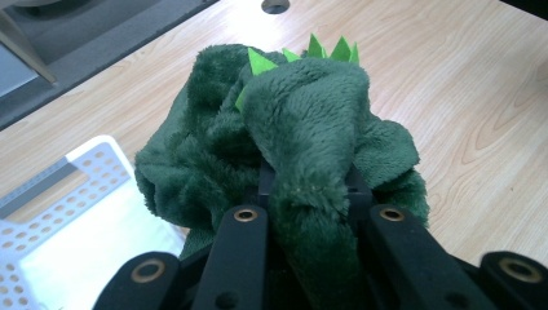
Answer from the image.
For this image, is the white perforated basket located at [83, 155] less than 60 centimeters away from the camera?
Yes
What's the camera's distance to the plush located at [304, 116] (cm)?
Approx. 8.0 centimeters
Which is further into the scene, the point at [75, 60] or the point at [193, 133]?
The point at [75, 60]
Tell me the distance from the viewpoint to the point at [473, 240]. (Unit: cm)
Approx. 28.5 centimeters
